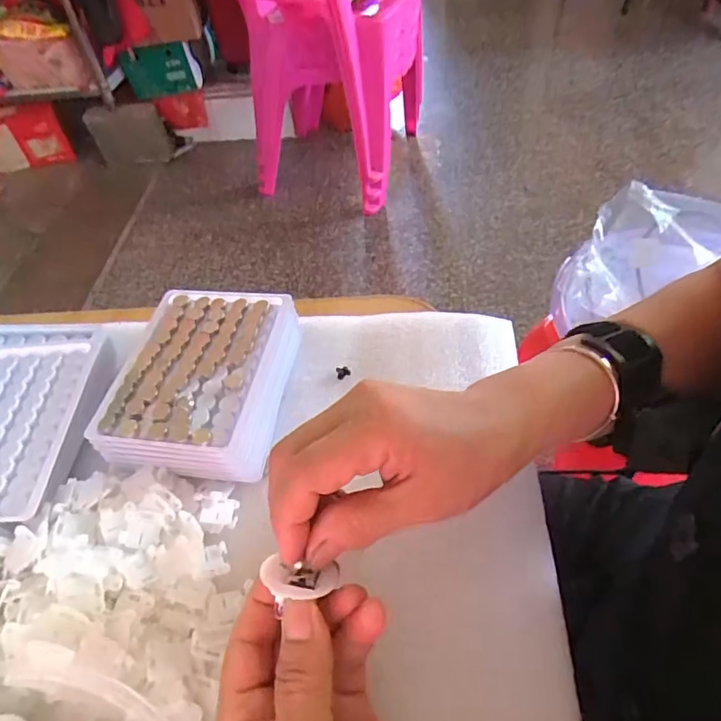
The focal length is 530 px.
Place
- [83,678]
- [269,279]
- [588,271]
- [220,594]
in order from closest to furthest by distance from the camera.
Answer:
[83,678], [220,594], [588,271], [269,279]

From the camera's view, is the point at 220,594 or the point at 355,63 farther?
the point at 355,63

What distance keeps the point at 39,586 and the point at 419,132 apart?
6.679 feet

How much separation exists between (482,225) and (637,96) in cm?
102.3

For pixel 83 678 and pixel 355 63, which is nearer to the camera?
pixel 83 678

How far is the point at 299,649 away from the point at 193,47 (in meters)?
2.311

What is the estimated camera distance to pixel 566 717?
0.245 metres

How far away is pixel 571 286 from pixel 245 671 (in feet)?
1.849

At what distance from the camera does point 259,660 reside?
0.226m

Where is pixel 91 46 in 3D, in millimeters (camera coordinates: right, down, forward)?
(-930, -1087, 1850)

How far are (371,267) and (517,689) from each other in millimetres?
1400

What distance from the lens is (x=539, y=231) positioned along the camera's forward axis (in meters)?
1.626

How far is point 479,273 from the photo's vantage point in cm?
150.7

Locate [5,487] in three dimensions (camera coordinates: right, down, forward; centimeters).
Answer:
(-19.8, 7.1, 29.9)

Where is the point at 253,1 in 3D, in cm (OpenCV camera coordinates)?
(-28.7, -96.5, 143.7)

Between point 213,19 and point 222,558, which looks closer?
point 222,558

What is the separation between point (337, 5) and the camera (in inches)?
53.64

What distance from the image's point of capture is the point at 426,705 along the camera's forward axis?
0.249 m

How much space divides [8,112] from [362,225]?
1.518m

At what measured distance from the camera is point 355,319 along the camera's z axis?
41.1 centimetres

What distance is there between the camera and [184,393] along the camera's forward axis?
330 mm

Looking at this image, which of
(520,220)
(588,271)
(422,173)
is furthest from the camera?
(422,173)

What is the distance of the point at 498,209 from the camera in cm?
172.0
